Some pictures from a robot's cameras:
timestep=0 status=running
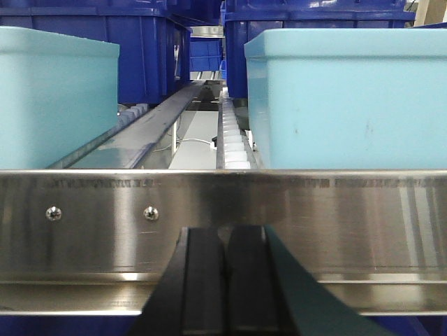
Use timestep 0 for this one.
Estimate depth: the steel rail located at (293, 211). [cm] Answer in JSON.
{"value_cm": 23.1}
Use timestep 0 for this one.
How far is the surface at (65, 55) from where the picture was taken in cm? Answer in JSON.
{"value_cm": 31.7}
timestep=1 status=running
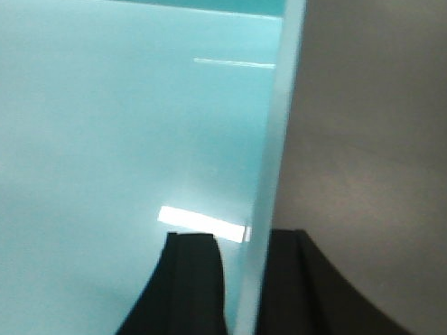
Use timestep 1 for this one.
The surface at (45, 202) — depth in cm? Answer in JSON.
{"value_cm": 22.1}
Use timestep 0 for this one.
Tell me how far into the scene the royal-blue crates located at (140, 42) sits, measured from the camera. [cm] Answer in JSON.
{"value_cm": 62.3}
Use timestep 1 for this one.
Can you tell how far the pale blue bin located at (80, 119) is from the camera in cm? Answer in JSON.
{"value_cm": 21.6}
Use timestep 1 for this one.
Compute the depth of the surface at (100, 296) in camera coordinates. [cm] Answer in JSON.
{"value_cm": 21.7}
